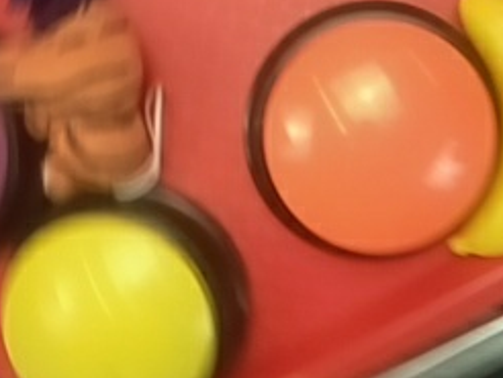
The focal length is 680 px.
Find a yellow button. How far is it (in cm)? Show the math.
Location: (105, 311)
Opposite edges: (3, 324), (215, 324)
Size in the image = 215 − 3 = 212 px
True size ≈ 6.9 cm
Depth = focal length × true size ÷ size in the image = 680 × 6.9 ÷ 212 = 22.1 cm
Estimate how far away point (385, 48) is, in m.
0.202
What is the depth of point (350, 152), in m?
0.205
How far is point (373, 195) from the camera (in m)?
0.207
